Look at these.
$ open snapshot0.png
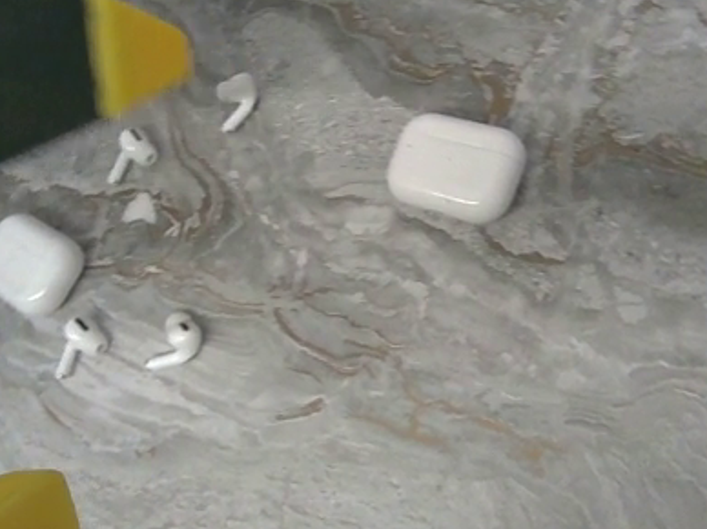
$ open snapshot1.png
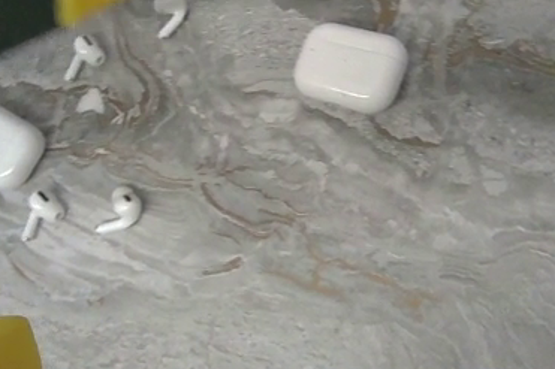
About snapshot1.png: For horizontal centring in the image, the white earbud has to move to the right.
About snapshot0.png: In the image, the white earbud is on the left.
